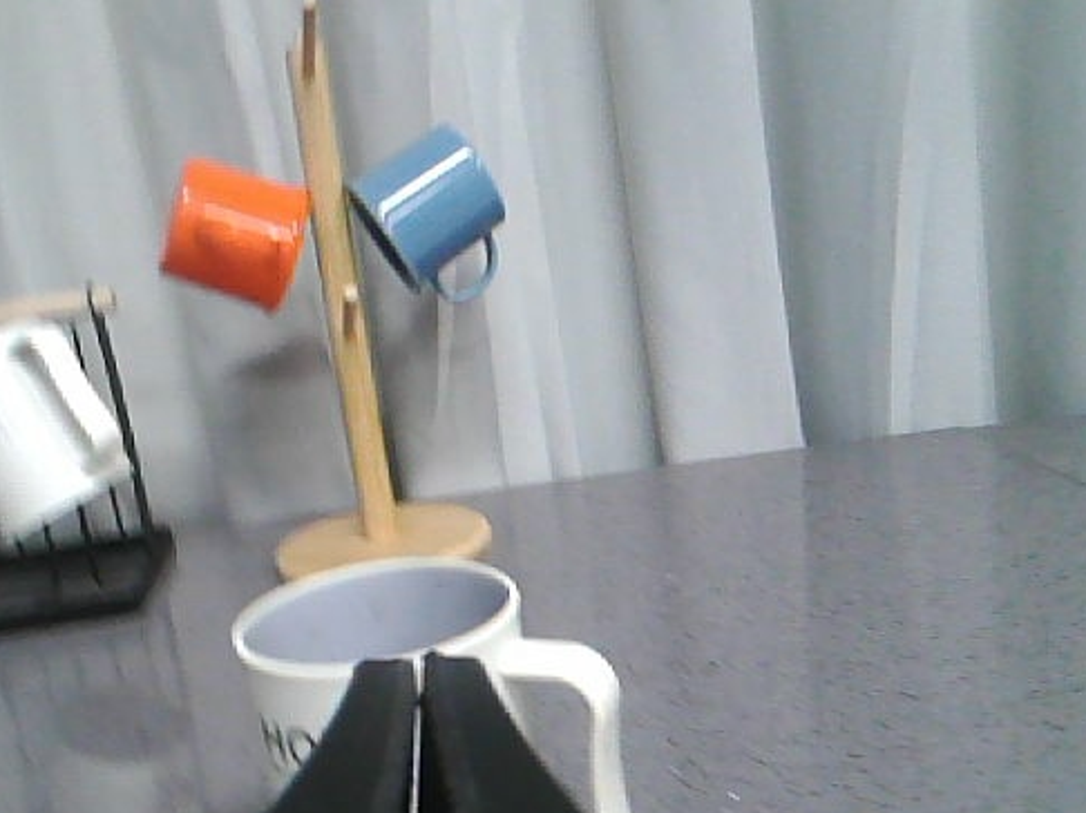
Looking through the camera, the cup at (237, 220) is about 60.0 centimetres away.
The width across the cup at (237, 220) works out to 7.0 centimetres.
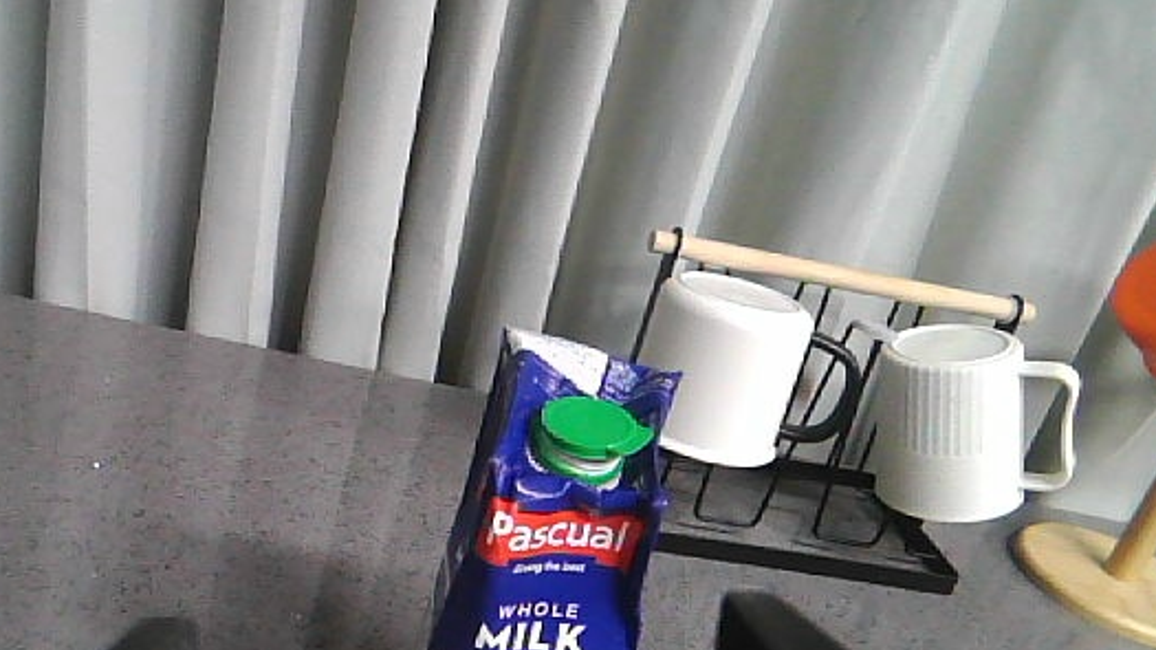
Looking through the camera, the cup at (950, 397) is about 61.6 centimetres away.
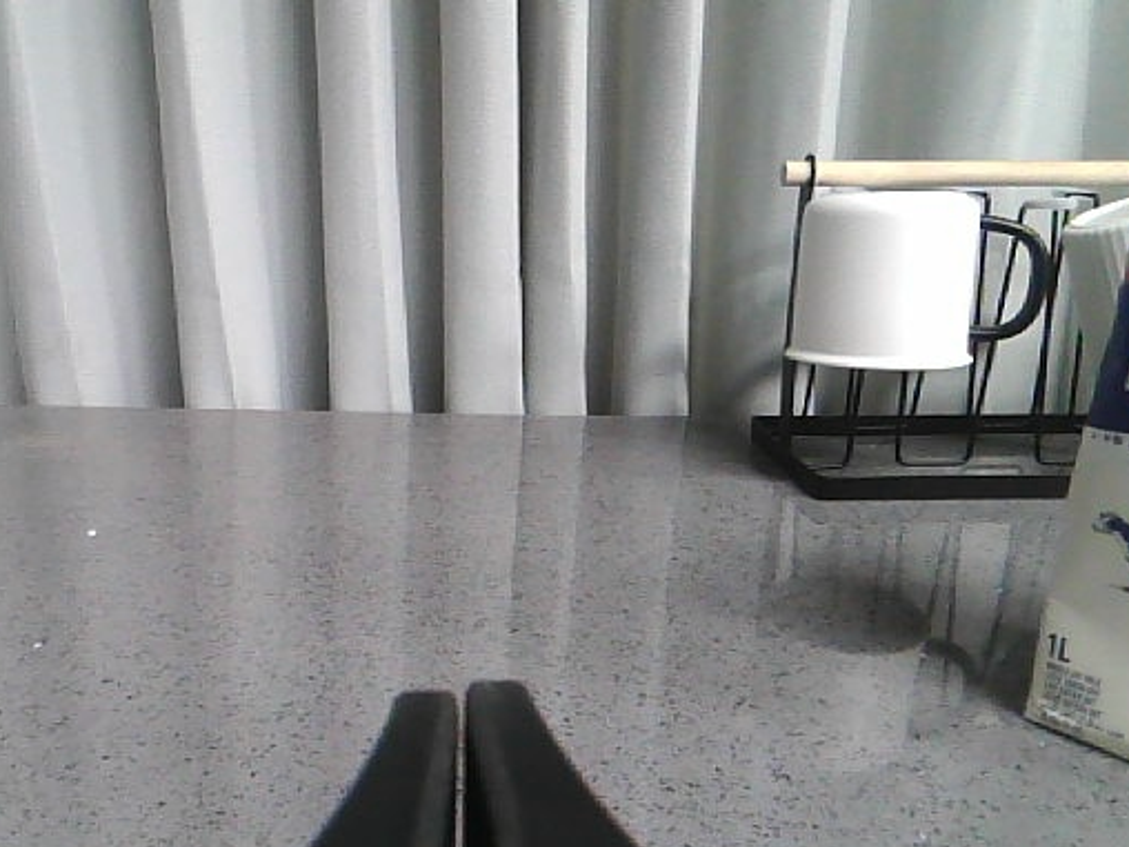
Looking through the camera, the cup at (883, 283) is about 55.6 centimetres away.
